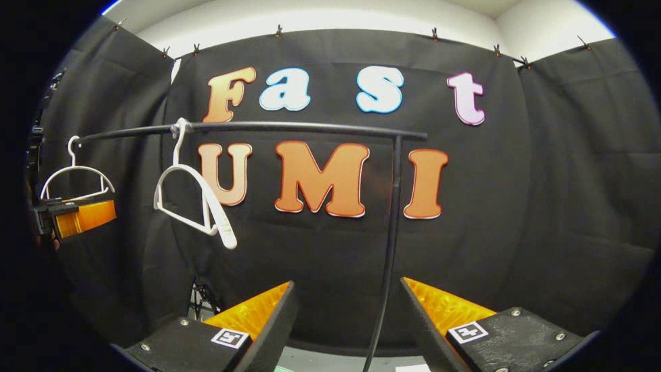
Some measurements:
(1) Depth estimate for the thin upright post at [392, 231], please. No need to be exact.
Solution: 17 in
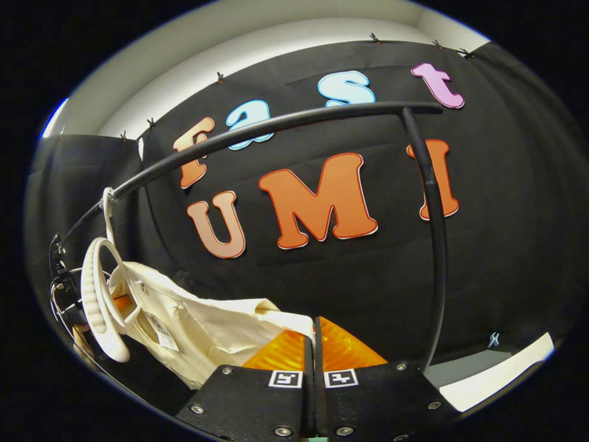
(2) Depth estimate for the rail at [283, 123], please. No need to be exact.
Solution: 7 in
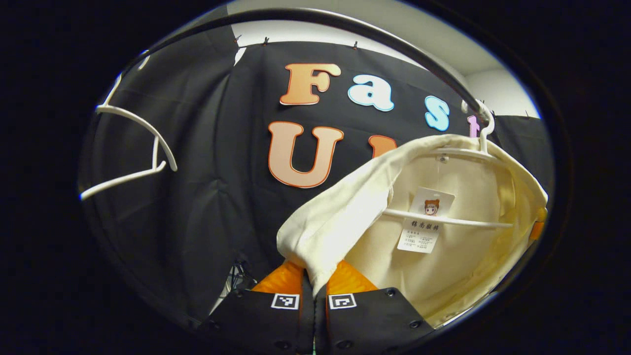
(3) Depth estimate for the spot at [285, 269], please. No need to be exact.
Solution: 4 in
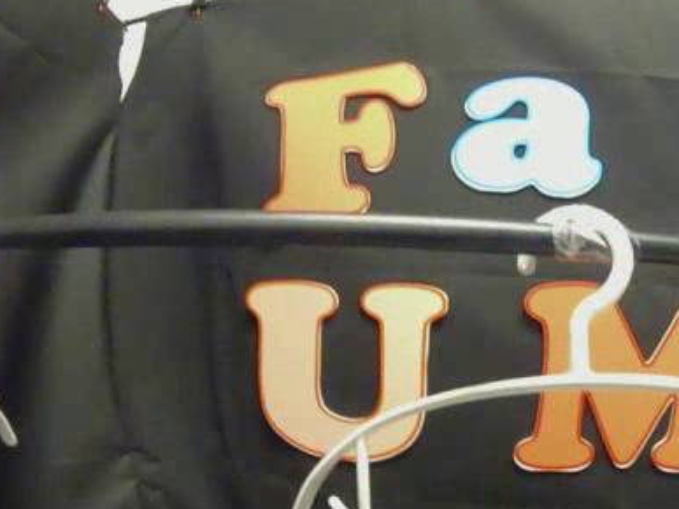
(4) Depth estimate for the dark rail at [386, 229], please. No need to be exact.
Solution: 10 in
